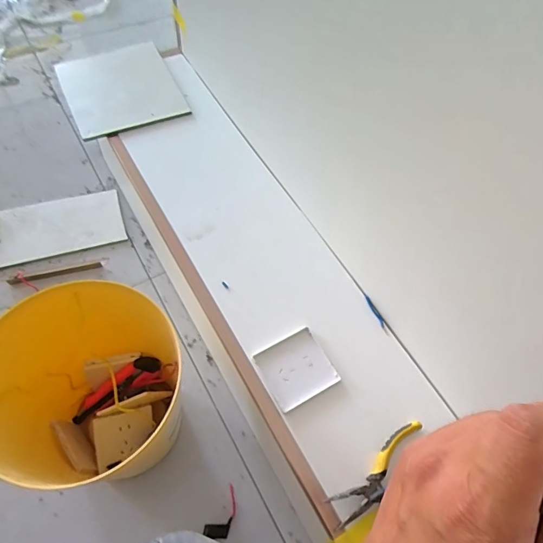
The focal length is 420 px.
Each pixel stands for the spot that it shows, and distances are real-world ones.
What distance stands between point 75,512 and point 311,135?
73.6 centimetres

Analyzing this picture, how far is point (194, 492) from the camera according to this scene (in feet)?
2.17

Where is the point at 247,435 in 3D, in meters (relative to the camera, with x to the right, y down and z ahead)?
(-0.040, 0.273, 0.707)

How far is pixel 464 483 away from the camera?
0.18 m

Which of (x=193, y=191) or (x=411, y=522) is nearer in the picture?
(x=411, y=522)

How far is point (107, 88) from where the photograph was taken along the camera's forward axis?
769mm

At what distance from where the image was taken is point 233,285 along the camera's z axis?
62.8 cm

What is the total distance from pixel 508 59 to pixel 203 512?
0.88m

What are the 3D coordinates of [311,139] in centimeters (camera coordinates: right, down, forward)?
(7.5, -24.7, 79.3)

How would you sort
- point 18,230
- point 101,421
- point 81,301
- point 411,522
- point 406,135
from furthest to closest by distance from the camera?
1. point 18,230
2. point 406,135
3. point 101,421
4. point 81,301
5. point 411,522

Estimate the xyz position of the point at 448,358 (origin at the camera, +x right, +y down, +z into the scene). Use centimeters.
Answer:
(23.9, 11.7, 57.2)

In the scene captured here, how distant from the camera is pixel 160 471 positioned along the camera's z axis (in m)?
0.67

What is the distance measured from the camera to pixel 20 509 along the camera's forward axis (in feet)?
2.05

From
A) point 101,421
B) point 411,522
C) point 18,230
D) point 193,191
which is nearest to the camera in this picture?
point 411,522

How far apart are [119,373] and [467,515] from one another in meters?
0.57

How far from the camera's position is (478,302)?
61.2 centimetres

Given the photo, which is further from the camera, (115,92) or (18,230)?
(18,230)

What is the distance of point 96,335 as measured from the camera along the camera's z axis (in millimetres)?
617

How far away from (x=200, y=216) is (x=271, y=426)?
13.46 inches

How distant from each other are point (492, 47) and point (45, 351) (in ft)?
2.76

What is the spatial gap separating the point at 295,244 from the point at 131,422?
0.37m

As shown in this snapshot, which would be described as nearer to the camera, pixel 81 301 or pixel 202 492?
pixel 81 301

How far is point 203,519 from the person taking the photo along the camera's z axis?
0.64 metres
